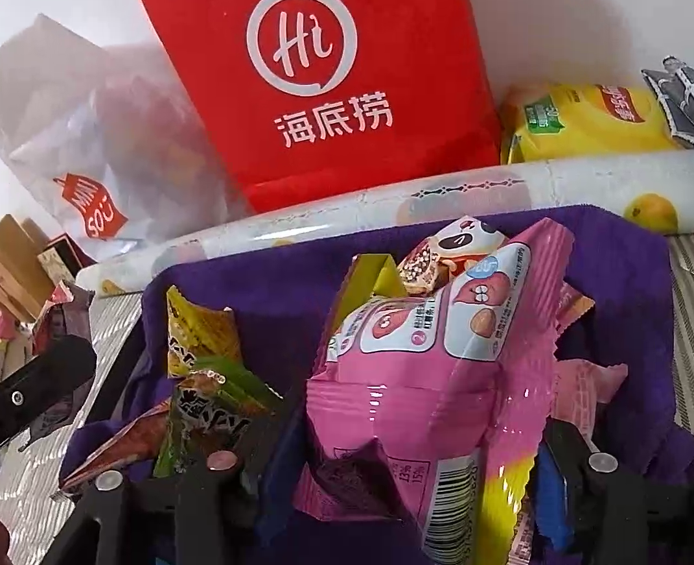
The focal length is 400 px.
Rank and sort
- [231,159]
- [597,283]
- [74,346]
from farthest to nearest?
[231,159] > [597,283] > [74,346]

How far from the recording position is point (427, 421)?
0.08 m

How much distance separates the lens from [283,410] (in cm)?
10.0

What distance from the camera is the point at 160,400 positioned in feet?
0.86

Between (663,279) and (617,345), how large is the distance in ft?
0.18

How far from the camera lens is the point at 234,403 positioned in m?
0.19

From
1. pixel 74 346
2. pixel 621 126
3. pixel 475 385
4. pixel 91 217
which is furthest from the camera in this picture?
pixel 91 217

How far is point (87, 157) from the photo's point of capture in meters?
0.30

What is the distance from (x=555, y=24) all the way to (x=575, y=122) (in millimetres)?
108

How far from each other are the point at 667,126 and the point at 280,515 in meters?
0.34

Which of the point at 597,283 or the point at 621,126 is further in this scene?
the point at 621,126

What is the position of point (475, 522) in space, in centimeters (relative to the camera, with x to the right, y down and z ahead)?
(3.0, 6.1, 8.4)

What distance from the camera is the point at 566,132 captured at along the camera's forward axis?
24.0 cm

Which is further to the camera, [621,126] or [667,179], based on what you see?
[621,126]

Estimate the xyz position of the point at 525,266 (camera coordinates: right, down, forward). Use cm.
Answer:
(4.2, -0.4, 8.8)

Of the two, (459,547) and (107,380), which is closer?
(459,547)

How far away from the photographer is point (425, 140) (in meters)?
0.26

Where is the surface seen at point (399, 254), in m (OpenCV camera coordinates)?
(0.031, -0.017, 0.239)

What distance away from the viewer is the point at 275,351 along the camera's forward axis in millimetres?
250

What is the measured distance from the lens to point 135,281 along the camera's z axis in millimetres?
373

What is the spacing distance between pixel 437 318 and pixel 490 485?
0.140 ft

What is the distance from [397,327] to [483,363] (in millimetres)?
21

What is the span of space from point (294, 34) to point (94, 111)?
203mm
